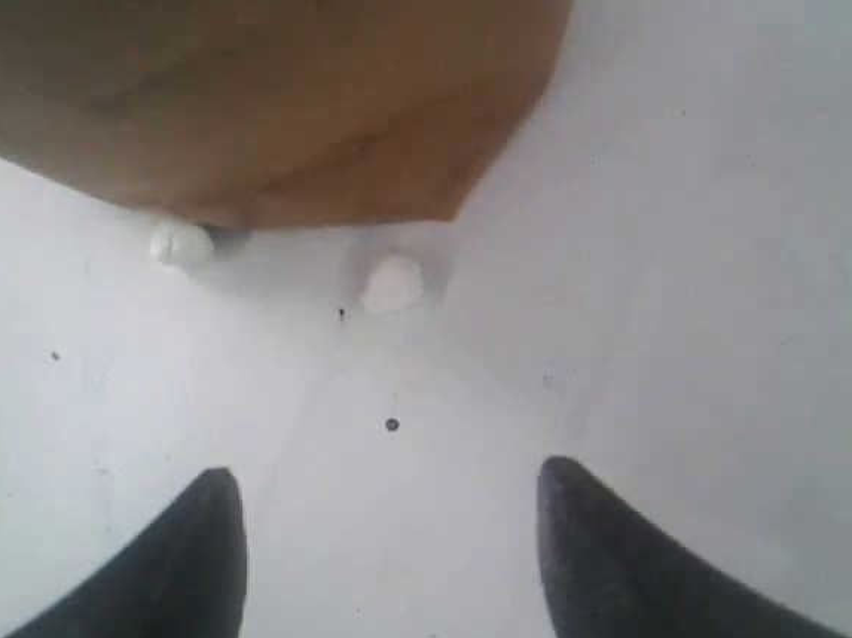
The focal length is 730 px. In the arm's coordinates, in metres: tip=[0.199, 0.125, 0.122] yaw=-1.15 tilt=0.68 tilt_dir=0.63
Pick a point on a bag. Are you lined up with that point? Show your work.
Bag: at (216, 112)
Going straight down, the gripper lands at: (432, 544)
Gap right in the image ≈ -0.043 m
Gap up in the image ≈ 0.096 m
Image right, in the arm's axes = (cos(yaw), sin(yaw)) = (cos(-1.15), sin(-1.15)) = (0.408, -0.913)
Image up, in the arm's axes = (-sin(yaw), cos(yaw)) = (0.913, 0.408)
Move = gap right · image right + gap up · image up = -0.043 · (0.408, -0.913) + 0.096 · (0.913, 0.408) = (0.070, 0.078) m
New position = tip + move = (0.199, 0.125) + (0.070, 0.078) = (0.269, 0.203) m
Distance to move = √(0.070² + 0.078²) = 0.105 m
Lined up (within 0.02 m)? 0.105 ≥ 0.02, so no
